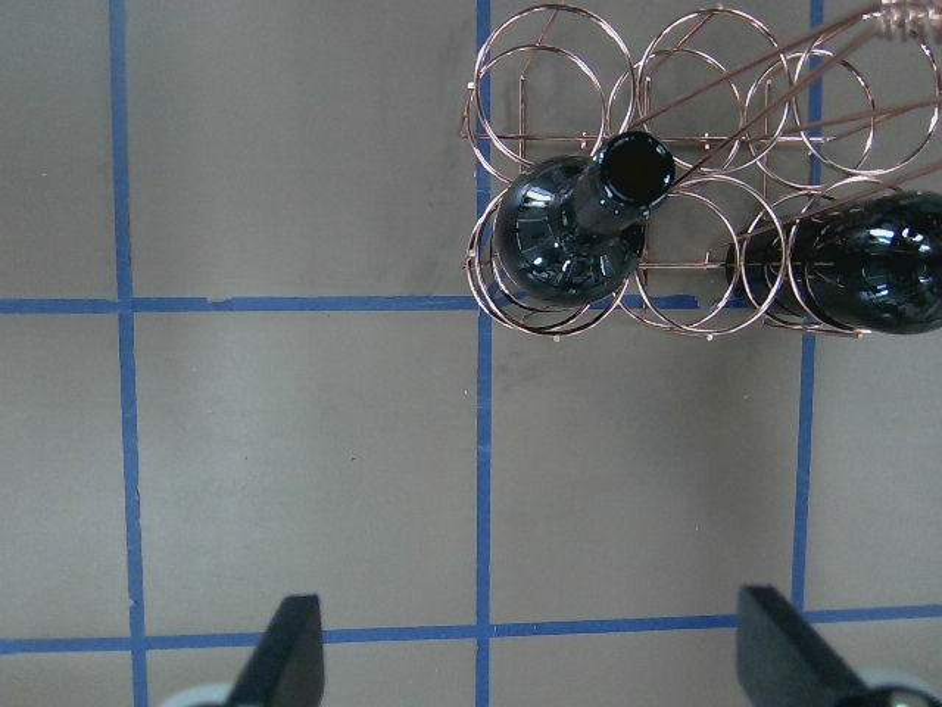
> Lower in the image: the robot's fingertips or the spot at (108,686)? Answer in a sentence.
The spot at (108,686) is lower in the image.
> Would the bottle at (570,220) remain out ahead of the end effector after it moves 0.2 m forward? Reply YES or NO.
NO
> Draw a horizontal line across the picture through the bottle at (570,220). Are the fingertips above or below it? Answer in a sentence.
In the picture, the fingertips are below the bottle at (570,220).
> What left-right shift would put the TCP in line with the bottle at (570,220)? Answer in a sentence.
Lining my fingers up with the bottle at (570,220) takes a sideways move of 27 mm to the right.
